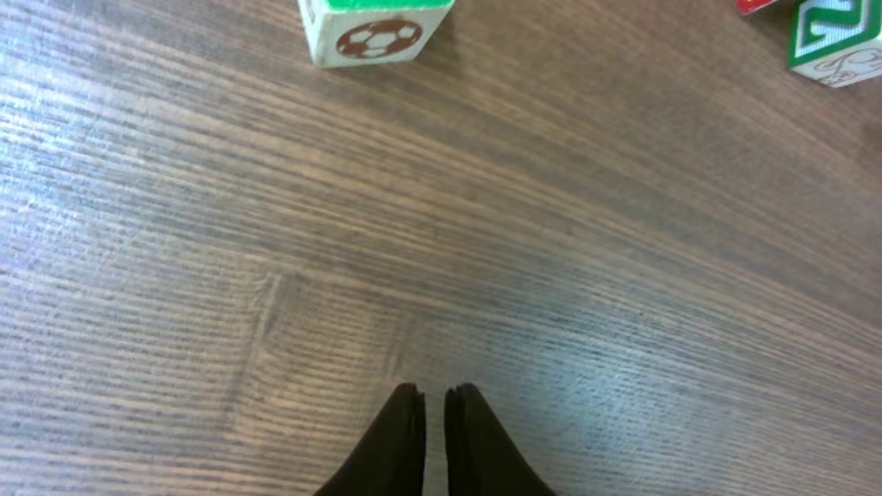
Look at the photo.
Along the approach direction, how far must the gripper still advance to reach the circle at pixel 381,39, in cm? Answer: Around 5.1 centimeters forward.
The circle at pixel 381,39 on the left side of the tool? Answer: yes
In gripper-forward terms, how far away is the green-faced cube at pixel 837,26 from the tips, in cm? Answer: Roughly 11.4 centimeters ahead of the tips.
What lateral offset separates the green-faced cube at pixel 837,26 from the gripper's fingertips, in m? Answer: 0.147 meters to the right to line up with the green-faced cube at pixel 837,26.
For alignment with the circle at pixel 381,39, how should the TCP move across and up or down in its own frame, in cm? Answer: The sideways and vertical offset from the gripper's axis to the circle at pixel 381,39 is 1.4 centimeters to the left and 7.0 centimeters up.
